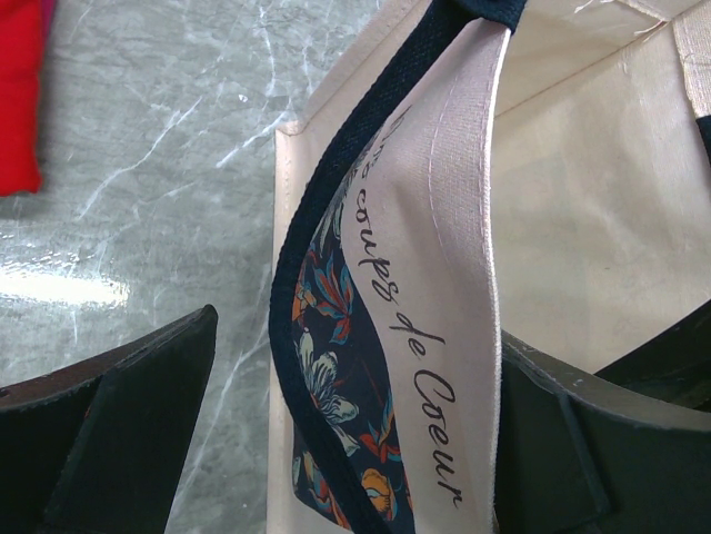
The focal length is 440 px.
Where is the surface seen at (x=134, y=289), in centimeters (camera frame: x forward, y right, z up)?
(29.5, -14.9, -1.4)

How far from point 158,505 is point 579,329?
0.874 ft

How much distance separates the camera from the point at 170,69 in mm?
332

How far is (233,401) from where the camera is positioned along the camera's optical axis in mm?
315

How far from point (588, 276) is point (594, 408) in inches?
9.58

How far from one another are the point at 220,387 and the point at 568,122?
300mm

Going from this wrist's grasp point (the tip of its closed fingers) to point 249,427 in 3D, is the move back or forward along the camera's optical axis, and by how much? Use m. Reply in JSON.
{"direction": "forward", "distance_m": 0.168}

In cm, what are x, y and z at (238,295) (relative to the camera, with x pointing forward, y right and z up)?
(32.9, -8.7, -1.9)

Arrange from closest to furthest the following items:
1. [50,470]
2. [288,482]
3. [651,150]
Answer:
[50,470], [651,150], [288,482]

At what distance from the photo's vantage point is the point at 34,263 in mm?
270

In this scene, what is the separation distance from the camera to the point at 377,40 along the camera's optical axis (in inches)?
9.73

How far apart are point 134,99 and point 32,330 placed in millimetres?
174

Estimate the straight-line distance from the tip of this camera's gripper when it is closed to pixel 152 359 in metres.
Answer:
0.062

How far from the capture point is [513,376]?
10.1cm

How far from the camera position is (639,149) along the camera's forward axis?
0.249 metres

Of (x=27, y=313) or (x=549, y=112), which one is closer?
(x=27, y=313)

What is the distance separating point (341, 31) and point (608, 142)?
0.277 m

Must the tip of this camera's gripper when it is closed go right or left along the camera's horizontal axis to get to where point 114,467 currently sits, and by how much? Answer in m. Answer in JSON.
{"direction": "left", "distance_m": 0.043}

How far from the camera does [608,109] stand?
260mm

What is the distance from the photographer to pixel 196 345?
13.2cm

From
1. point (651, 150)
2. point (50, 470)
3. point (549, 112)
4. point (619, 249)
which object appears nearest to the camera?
point (50, 470)

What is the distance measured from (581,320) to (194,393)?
0.825ft

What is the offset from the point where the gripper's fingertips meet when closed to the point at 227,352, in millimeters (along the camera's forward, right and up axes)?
(169, -87, -42)

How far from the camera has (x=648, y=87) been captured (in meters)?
0.240

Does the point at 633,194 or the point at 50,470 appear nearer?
the point at 50,470

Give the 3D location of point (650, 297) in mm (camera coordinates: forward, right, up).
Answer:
(253, 174, -16)
